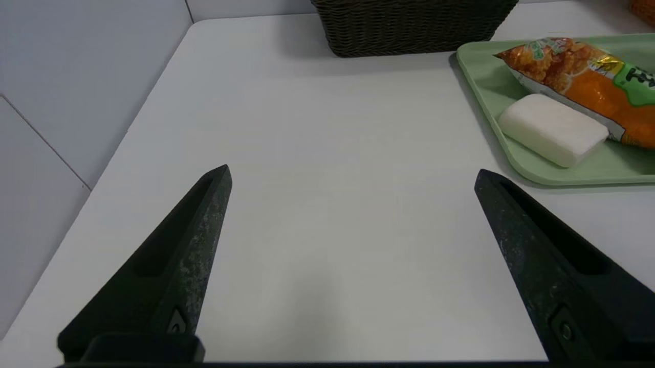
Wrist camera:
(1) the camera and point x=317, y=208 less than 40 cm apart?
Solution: Yes
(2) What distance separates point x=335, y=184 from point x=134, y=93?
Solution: 29.9 cm
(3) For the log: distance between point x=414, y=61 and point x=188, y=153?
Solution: 32.4 cm
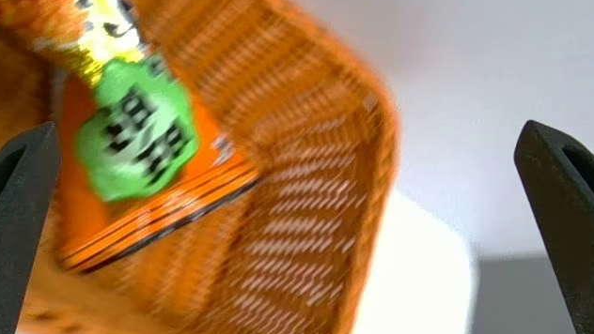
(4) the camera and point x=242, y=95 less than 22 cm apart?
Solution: No
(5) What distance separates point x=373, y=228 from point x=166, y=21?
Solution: 15.5 cm
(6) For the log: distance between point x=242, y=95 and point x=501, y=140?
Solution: 16.7 cm
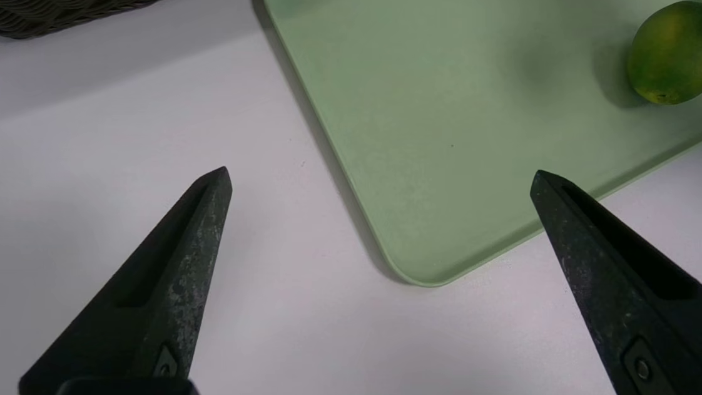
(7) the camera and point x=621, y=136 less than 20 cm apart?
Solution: No
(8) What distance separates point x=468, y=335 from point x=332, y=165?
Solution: 15.4 cm
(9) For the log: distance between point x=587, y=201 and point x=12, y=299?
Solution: 30.4 cm
